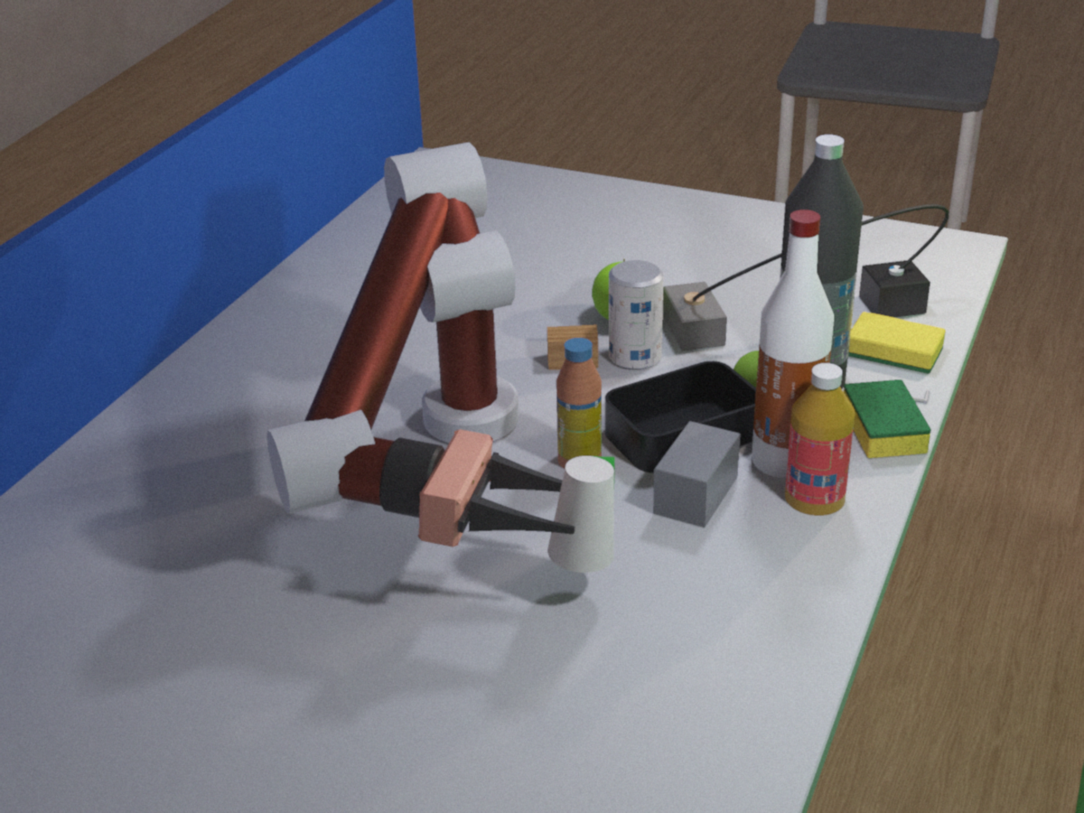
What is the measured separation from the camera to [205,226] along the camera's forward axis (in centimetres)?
191.0

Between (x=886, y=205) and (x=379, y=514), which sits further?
(x=886, y=205)

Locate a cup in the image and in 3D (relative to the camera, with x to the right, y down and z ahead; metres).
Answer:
(586, 515), at (0.043, 0.104, 1.414)

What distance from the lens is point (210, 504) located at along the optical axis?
5.336 feet

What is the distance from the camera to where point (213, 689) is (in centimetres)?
138.5

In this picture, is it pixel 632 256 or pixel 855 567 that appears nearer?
pixel 855 567

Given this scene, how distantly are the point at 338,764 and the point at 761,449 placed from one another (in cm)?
60.1

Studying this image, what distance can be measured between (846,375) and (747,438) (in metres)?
0.198

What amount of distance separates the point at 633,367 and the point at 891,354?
315mm

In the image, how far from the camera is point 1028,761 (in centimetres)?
215.9

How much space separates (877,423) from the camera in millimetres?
1667

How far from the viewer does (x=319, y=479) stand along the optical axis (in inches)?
56.91

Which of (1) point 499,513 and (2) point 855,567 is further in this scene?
(2) point 855,567

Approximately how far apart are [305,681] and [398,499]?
19.3 cm

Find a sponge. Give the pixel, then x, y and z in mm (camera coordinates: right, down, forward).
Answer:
[896, 342], at (434, -78, 1820)

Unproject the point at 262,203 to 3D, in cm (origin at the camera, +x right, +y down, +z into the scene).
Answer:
(-38.1, -27.6, 202.4)

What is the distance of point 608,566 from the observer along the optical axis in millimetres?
1521

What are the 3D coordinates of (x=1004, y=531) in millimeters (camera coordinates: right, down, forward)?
(810, 219, 2605)

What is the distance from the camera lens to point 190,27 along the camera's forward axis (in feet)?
16.218
